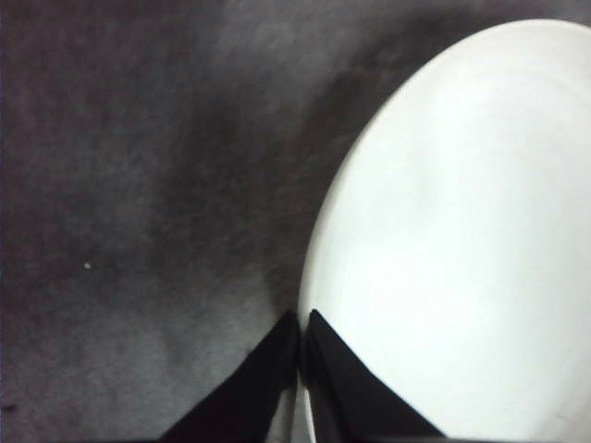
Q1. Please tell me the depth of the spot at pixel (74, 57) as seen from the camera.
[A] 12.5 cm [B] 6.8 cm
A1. A

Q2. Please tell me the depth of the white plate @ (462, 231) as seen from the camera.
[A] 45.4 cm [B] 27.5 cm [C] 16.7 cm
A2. C

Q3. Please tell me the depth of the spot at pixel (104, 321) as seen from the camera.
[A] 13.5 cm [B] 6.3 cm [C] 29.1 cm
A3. A

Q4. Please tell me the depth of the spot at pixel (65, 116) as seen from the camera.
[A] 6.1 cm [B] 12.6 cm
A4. B

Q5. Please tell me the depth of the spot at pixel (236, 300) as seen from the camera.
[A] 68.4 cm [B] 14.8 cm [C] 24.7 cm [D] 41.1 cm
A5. B

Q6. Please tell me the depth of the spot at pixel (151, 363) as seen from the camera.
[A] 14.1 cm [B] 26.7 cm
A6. A

